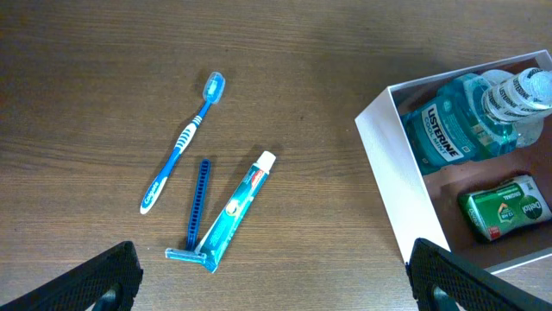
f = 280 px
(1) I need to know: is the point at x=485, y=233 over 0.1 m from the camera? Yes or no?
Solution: Yes.
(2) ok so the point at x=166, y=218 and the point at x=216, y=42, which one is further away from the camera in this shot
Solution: point at x=216, y=42
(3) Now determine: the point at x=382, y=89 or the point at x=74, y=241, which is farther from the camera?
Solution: point at x=382, y=89
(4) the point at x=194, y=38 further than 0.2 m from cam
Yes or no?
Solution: Yes.
